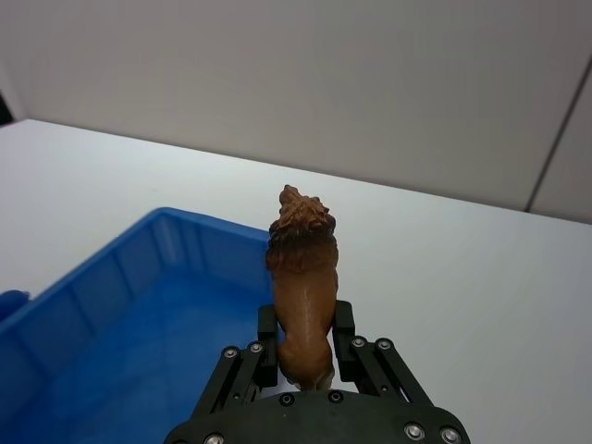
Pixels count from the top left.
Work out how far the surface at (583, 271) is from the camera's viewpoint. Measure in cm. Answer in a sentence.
The depth of the surface at (583, 271) is 39.5 cm.
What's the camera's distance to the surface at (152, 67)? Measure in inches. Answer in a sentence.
The surface at (152, 67) is at a depth of 23.6 in.
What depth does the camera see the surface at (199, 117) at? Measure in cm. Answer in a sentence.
The camera sees the surface at (199, 117) at a depth of 61.8 cm.
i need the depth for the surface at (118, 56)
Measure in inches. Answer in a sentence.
From the lens, the surface at (118, 56) is about 24.1 in away.
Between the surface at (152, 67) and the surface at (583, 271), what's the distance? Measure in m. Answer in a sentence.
The distance of the surface at (152, 67) from the surface at (583, 271) is about 0.666 m.
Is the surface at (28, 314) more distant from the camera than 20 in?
no
